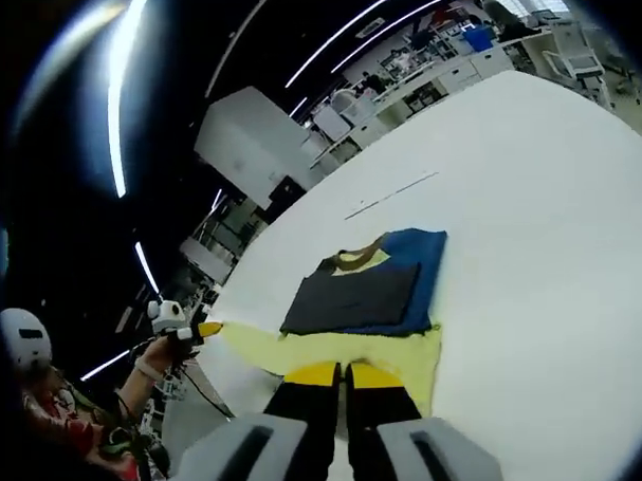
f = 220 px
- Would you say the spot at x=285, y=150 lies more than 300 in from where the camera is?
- No
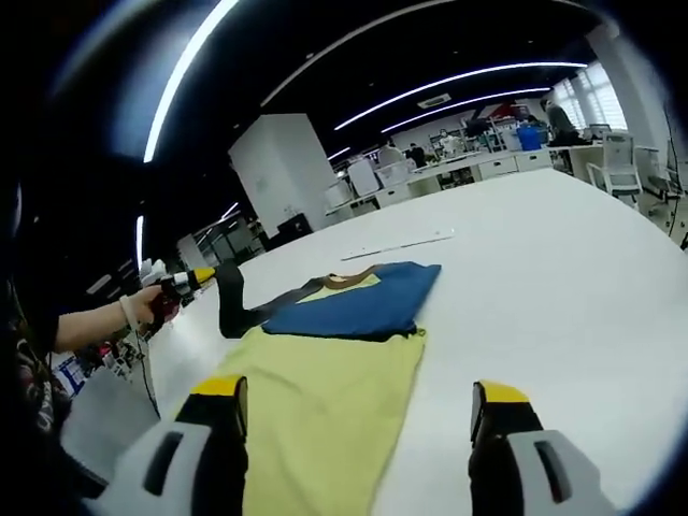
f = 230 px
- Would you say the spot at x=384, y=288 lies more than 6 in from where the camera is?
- Yes
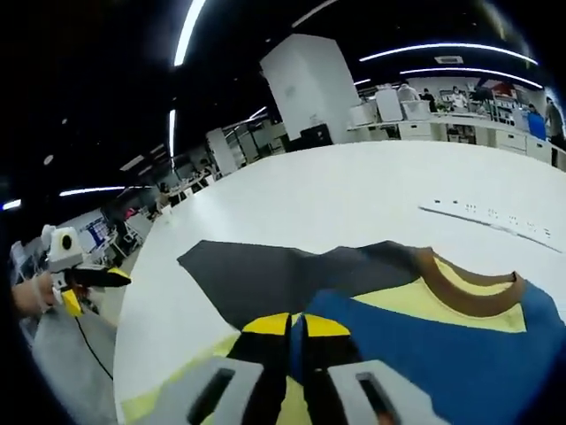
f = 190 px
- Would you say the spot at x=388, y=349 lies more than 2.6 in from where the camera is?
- Yes
